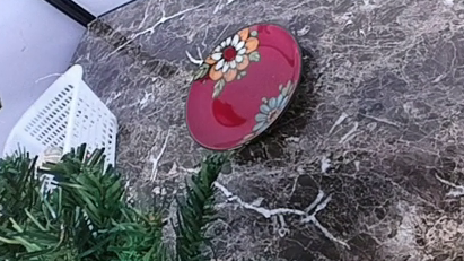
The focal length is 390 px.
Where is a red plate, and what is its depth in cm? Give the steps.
Position in the image: (245, 83)
Endpoints: (198, 143), (287, 30)
Size in the image = sqrt((287 - 198)**2 + (143 - 30)**2) = 144 px
True size ~ 15.5 cm
Distance = focal length * true size / size in the image = 390 * 15.5 / 144 = 42.0 cm
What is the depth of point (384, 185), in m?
0.30
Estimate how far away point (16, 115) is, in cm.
77.5
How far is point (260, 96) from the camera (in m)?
0.41
